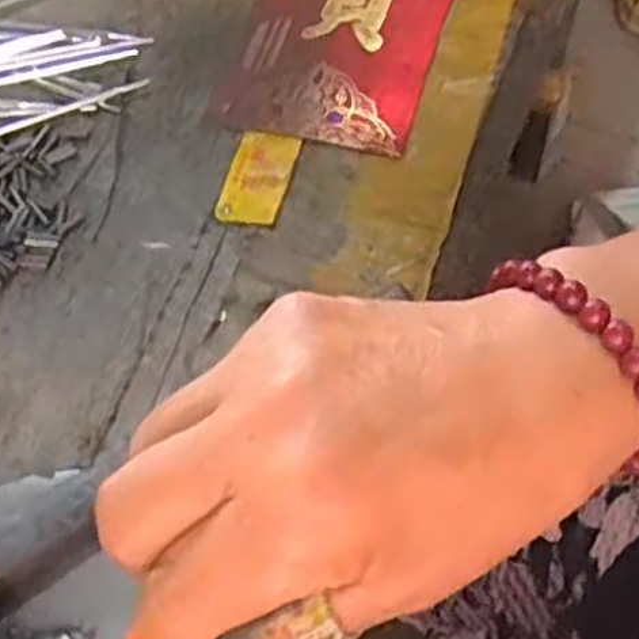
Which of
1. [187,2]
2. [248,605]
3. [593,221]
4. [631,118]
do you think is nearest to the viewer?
[248,605]

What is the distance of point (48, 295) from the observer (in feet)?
1.12

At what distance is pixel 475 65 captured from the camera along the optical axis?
1.254 feet

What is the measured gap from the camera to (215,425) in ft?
0.72

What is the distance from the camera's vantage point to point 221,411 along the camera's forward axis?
0.22 metres

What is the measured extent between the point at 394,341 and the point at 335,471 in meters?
0.04

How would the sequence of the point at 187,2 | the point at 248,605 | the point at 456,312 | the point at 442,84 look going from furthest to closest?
1. the point at 187,2
2. the point at 442,84
3. the point at 456,312
4. the point at 248,605

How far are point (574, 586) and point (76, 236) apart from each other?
26.5 cm

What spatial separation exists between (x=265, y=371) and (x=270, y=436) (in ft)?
0.06

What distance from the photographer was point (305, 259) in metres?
0.34

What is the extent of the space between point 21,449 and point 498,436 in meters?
0.17

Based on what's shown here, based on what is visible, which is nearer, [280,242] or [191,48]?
[280,242]

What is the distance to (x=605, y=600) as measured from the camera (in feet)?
1.37

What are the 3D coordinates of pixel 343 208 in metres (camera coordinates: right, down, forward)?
(0.009, -0.043, 0.350)

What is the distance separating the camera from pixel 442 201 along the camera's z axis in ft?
1.14

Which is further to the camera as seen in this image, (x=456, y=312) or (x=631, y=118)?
(x=631, y=118)

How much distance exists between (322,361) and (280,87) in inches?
7.90

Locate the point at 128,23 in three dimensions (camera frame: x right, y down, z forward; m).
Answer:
(-0.088, -0.137, 0.417)

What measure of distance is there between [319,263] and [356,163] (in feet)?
0.16

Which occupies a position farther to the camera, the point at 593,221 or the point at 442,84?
the point at 593,221

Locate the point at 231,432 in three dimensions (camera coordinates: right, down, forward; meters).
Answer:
(-0.020, 0.026, 0.213)

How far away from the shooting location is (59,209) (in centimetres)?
36.4

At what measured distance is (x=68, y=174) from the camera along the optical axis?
0.37 metres
